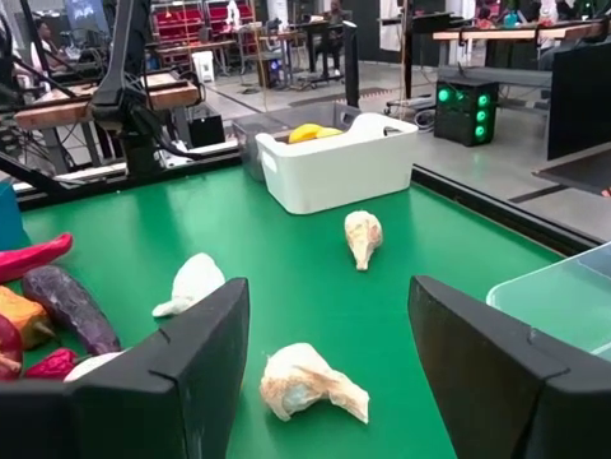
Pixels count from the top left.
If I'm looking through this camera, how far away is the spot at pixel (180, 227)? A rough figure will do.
53 centimetres.

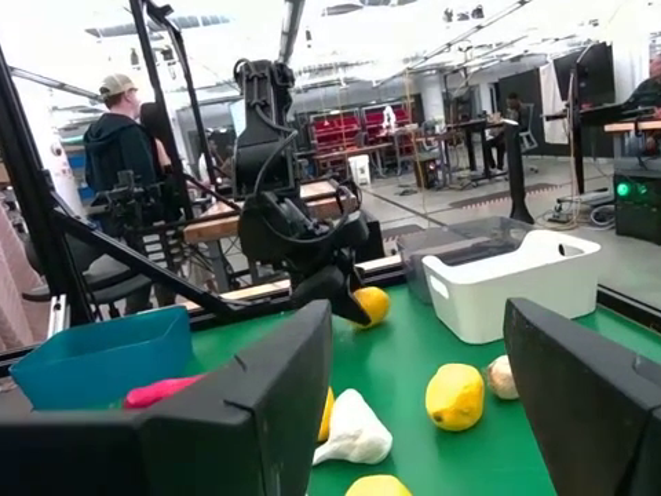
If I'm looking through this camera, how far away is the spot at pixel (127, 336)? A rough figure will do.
70 centimetres.

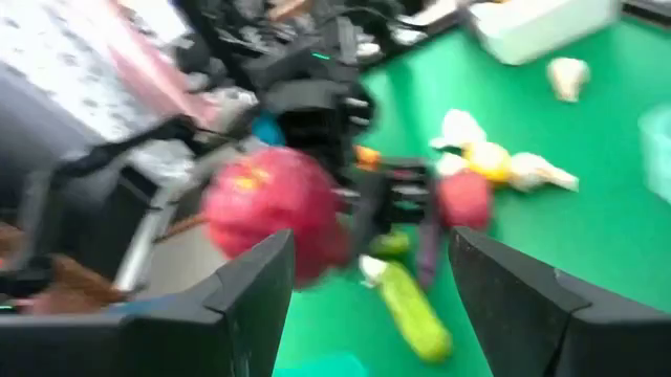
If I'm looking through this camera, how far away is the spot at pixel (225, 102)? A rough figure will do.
382 centimetres.

